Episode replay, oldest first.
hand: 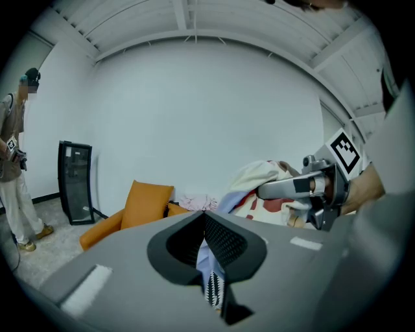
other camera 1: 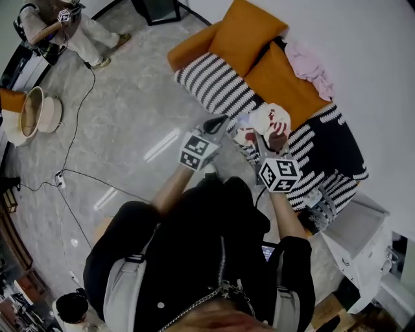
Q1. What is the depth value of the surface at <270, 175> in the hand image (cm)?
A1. 14.1 centimeters

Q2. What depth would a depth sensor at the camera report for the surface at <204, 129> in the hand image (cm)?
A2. 84.6 centimeters

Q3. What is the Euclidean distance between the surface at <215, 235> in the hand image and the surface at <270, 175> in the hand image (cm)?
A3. 12.1 centimeters

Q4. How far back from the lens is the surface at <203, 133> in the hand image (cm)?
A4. 84.8 centimeters

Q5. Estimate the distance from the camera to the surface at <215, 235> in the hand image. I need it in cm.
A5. 8.5 centimeters

